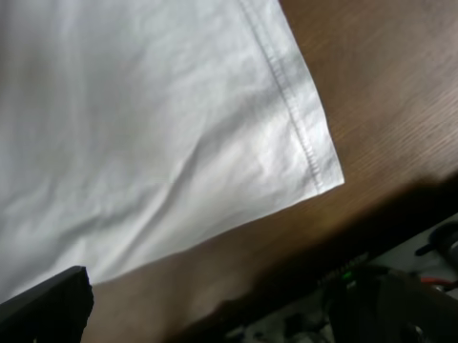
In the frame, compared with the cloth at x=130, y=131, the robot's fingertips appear lower.
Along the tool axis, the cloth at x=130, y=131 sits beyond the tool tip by 141 mm.
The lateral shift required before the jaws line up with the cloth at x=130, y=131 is 76 mm to the left.
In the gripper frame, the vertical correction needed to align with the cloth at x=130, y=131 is 4 mm up.
